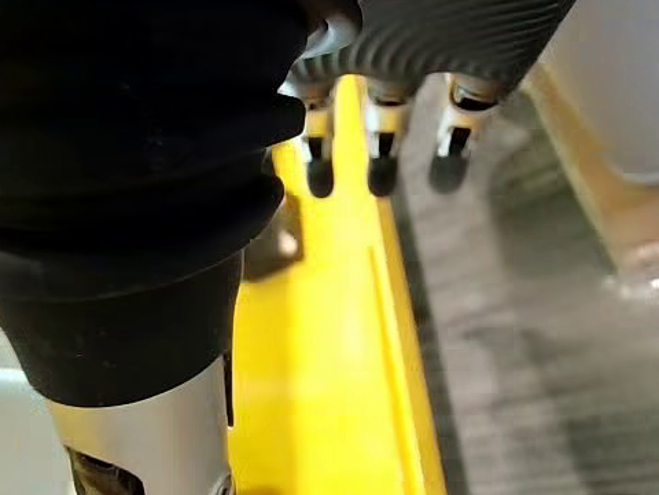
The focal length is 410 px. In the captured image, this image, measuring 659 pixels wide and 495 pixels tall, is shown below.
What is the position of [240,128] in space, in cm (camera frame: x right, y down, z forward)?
(-1.3, -1.7, 6.0)

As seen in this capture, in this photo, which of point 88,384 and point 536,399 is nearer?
point 88,384

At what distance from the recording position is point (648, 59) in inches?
9.19

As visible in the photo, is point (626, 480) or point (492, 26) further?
point (626, 480)

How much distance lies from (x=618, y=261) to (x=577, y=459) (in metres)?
0.244

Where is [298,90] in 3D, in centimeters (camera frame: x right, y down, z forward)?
(-0.9, -4.5, 11.8)

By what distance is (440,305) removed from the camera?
64.9cm

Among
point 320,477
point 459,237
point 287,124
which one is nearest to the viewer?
point 287,124

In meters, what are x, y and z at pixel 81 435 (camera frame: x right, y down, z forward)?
(-0.048, 0.036, 0.081)

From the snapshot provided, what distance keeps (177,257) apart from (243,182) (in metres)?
0.017

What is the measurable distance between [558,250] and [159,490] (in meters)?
0.595

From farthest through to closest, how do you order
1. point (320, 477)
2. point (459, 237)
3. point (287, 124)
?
point (459, 237), point (320, 477), point (287, 124)

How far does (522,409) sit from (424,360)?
0.469 ft

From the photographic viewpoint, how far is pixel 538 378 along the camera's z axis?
0.551m

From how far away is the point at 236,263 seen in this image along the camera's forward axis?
0.076 m

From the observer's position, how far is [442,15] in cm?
8.6

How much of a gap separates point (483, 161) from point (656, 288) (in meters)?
0.286

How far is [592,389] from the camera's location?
517 mm

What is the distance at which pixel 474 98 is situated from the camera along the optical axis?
0.403 feet

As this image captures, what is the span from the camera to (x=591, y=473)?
50.0cm

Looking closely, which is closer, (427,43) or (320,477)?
(427,43)

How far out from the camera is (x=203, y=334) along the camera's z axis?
0.079 m

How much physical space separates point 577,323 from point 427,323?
20.1 centimetres
